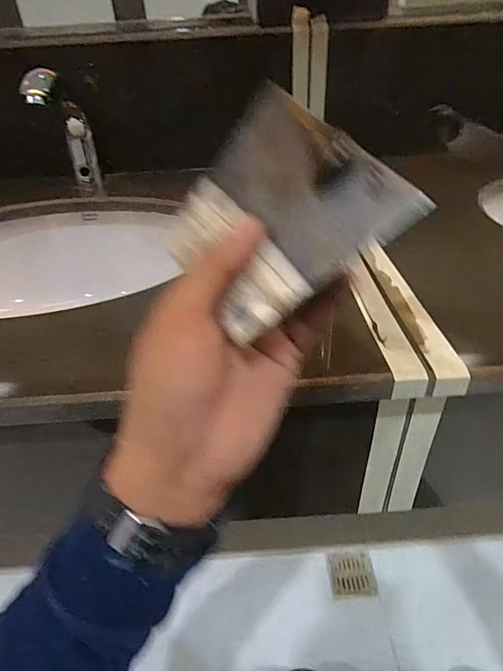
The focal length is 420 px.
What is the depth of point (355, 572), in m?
0.962
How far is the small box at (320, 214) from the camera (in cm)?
20.0
